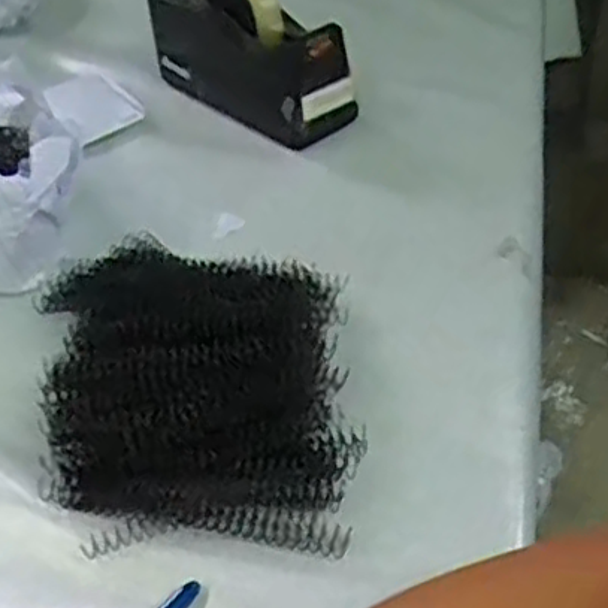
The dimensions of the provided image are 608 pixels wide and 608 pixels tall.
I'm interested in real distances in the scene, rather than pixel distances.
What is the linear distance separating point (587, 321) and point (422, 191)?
1559 mm

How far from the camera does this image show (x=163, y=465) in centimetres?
50.2

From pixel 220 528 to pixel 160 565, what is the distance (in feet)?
0.123

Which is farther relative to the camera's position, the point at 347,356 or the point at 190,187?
the point at 190,187

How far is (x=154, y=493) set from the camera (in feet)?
1.627

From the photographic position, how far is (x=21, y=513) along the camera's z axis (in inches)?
19.42

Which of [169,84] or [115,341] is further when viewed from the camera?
[169,84]

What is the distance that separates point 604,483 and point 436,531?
1238 millimetres

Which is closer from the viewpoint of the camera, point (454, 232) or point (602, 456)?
point (454, 232)

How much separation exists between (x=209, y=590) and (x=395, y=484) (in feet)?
0.374

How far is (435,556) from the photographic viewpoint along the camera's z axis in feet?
1.490

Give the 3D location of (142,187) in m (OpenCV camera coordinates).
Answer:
(-0.134, -0.097, 0.752)

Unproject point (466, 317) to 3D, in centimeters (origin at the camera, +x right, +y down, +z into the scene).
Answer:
(10.8, 0.9, 58.9)

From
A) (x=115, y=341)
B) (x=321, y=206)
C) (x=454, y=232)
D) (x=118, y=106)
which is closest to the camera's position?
(x=115, y=341)

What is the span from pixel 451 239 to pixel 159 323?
220 mm

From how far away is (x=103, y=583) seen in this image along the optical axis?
453 millimetres

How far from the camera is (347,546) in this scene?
1.520 ft

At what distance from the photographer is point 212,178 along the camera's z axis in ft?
2.498

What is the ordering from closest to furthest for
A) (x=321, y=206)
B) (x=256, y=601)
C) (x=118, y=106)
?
(x=256, y=601), (x=321, y=206), (x=118, y=106)

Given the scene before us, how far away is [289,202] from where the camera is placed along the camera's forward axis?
2.414ft

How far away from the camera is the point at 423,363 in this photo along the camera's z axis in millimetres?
561

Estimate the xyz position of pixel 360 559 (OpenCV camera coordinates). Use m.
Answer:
(0.029, 0.131, 0.459)

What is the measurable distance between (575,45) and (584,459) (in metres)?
0.828
